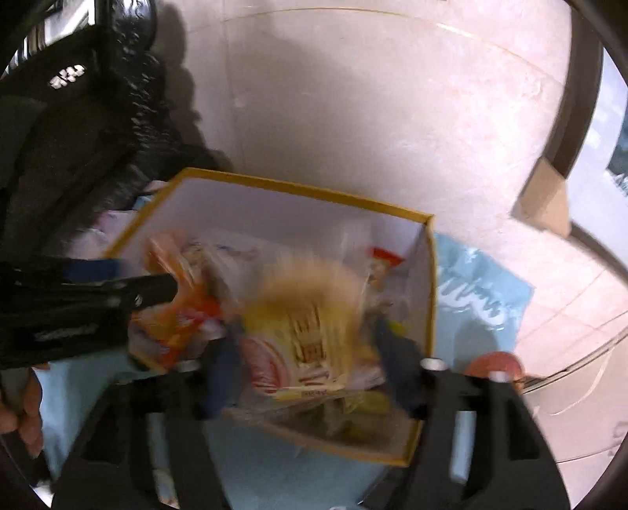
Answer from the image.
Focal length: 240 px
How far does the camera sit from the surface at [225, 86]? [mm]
303 millimetres
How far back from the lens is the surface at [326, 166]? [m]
0.362 metres
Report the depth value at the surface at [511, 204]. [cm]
26.3 centimetres
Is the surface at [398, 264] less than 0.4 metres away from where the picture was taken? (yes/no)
Yes
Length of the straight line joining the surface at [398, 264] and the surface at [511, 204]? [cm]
21.1 centimetres
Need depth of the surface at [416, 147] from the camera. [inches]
11.1 inches
